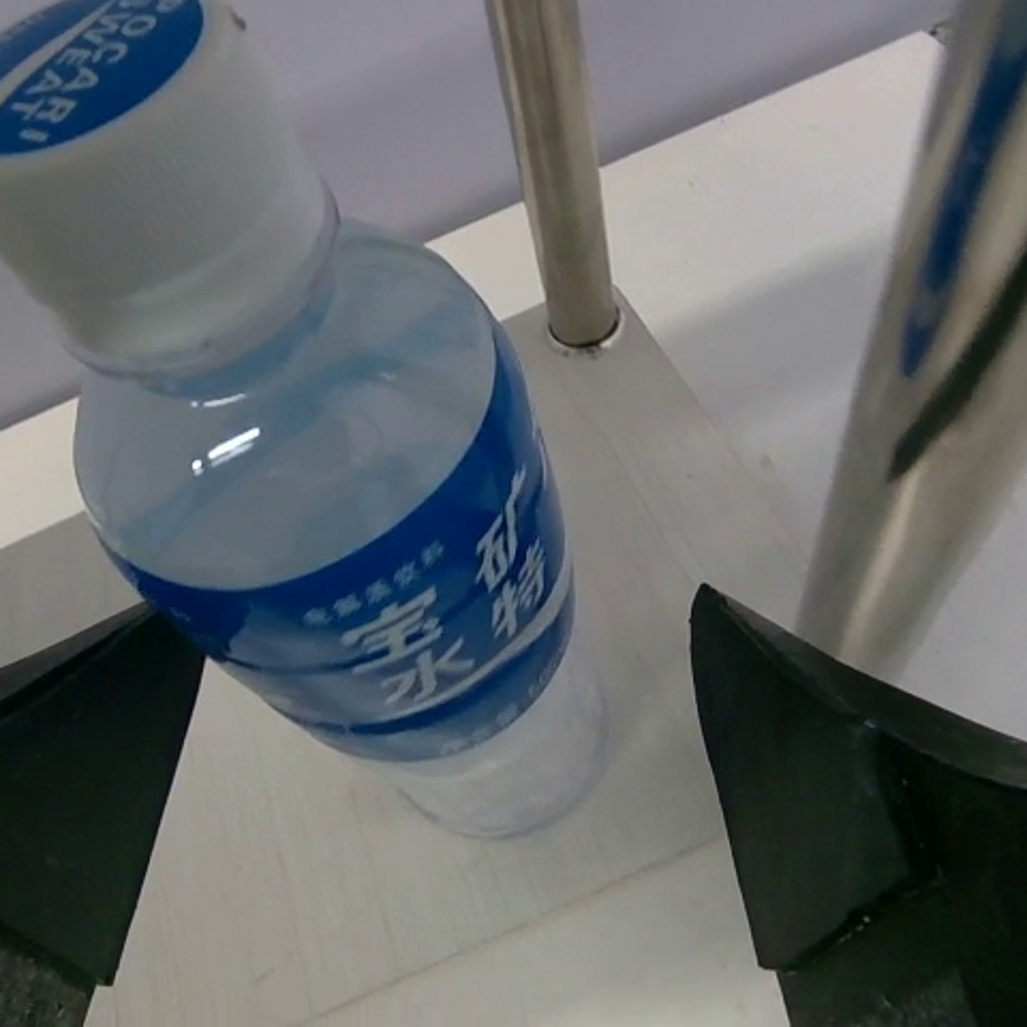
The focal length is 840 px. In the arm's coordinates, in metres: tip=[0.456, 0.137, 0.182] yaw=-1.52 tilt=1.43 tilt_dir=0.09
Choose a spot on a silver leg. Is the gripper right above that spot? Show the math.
Silver leg: pixel (550, 112)
Where the gripper would land: (582, 811)
Error right in the image ~ 0.025 m (measured in the arm's xy plane; from this camera angle, the point appears left of the landing spot)
Error up in the image ~ 0.150 m
Image right, in the arm's axes = (cos(yaw), sin(yaw)) = (cos(-1.52), sin(-1.52)) = (0.051, -0.999)
Image up, in the arm's axes = (-sin(yaw), cos(yaw)) = (0.999, 0.051)
Move = error right * image right + error up * image up = 0.025 * (0.051, -0.999) + 0.150 * (0.999, 0.051) = (0.151, -0.017) m
Goal = tip + move = (0.456, 0.137) + (0.151, -0.017) = (0.607, 0.120) m
Length of the move = sqrt(0.151**2 + (-0.017)**2) = 0.152 m
Lined up (within 0.02 m)? 0.152 >= 0.02, so no
